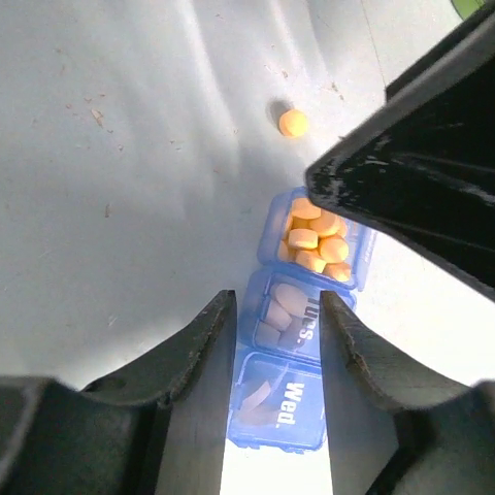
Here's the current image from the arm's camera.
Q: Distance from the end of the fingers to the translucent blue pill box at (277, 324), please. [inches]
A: 0.3
